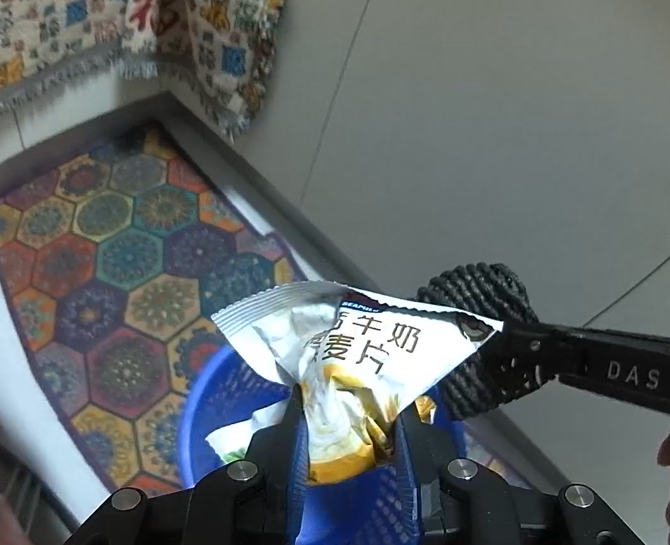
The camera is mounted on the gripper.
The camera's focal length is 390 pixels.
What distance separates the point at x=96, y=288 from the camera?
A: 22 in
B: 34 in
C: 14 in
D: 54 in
A
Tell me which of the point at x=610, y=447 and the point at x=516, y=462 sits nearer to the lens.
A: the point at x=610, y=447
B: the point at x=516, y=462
A
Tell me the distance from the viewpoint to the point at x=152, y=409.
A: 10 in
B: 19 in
B
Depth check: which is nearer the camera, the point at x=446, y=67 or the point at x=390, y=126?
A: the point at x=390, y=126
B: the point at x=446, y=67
B
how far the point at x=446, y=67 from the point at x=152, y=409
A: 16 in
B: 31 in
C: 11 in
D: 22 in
D
